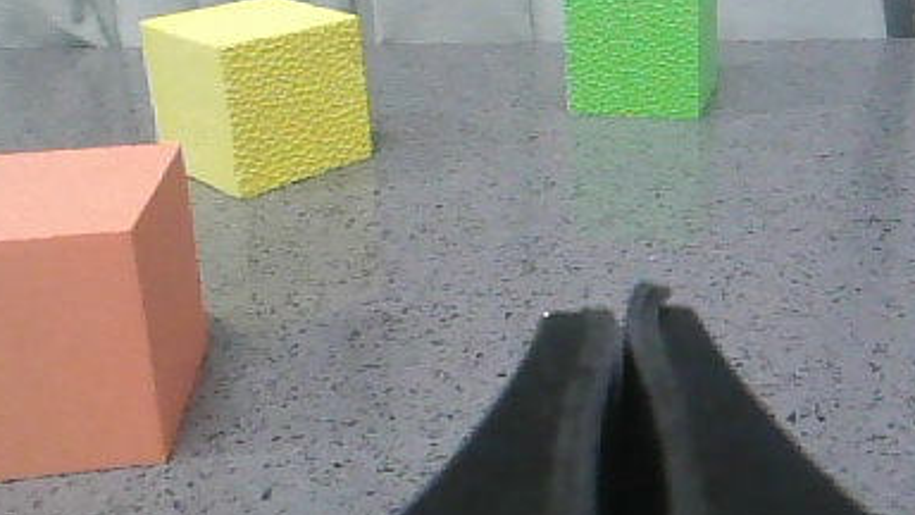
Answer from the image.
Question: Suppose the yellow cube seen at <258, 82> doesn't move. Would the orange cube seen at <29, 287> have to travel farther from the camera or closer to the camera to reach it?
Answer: Farther

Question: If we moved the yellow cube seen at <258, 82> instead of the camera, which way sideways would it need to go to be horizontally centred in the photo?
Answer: Right

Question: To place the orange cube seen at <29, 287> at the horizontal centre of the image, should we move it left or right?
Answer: Right

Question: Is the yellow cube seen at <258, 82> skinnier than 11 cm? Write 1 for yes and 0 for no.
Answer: 1

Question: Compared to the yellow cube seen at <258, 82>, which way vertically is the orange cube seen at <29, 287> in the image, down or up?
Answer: Down

